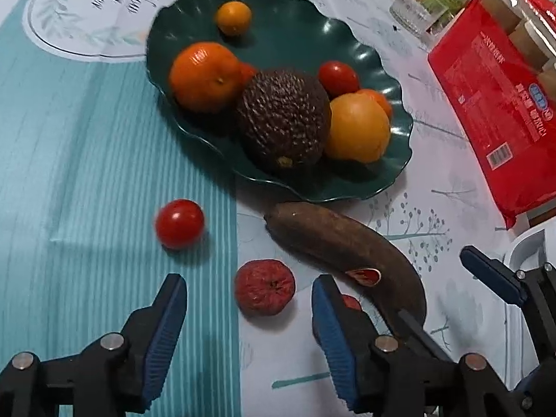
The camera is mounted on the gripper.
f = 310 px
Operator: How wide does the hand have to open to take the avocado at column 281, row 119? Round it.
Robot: Probably around 0.06 m.
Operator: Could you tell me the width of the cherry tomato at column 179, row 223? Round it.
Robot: My estimate is 0.03 m.
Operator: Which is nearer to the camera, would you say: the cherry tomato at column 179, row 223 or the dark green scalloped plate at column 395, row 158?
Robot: The cherry tomato is the nearer one.
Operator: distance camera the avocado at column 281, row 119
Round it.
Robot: Around 0.17 m.
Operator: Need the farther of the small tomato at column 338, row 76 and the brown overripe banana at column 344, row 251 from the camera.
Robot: The small tomato, it's more distant.
